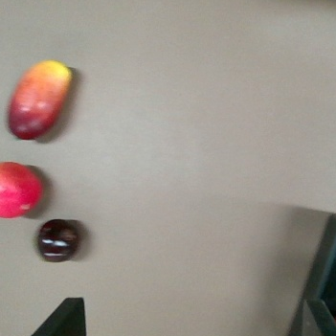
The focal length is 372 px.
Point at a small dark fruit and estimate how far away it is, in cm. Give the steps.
Pixel: (59, 239)
Edges: (57, 219), (57, 261)
Size in the image = 261 - 219 = 42 px
Real size ≈ 5.8 cm
Distance from the camera = focal length · real size / size in the image = 372 · 5.8 / 42 = 51.4 cm
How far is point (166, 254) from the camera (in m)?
0.54
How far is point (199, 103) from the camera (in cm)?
53.8
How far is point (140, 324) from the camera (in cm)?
54.3
